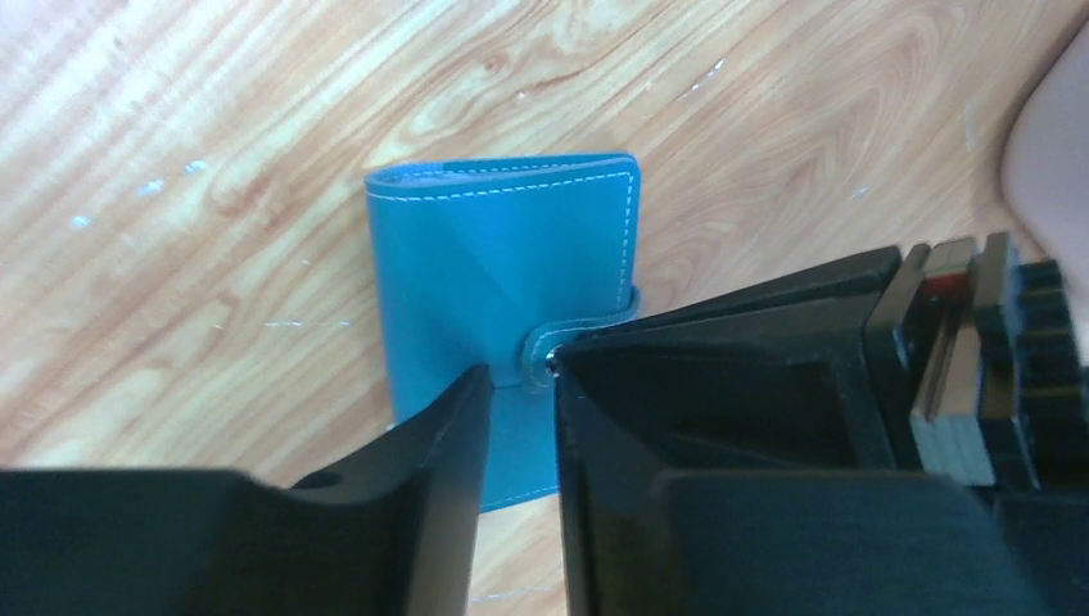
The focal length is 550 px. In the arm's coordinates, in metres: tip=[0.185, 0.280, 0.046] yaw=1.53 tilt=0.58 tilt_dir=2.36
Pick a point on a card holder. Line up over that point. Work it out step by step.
Card holder: at (505, 231)
Where the gripper would land: (517, 377)
Gap right in the image ≈ -0.003 m
Gap up in the image ≈ 0.041 m
Image right, in the arm's axes = (cos(yaw), sin(yaw)) = (cos(1.53), sin(1.53)) = (0.041, 0.999)
Image up, in the arm's axes = (-sin(yaw), cos(yaw)) = (-0.999, 0.041)
Move = gap right × image right + gap up × image up = -0.003 × (0.041, 0.999) + 0.041 × (-0.999, 0.041) = (-0.041, -0.001) m
Goal = tip + move = (0.185, 0.280) + (-0.041, -0.001) = (0.144, 0.279) m
Length of the move = √((-0.041)² + (-0.001)²) = 0.041 m
Already lined up (within 0.02 m)? 0.041 ≥ 0.02, so no
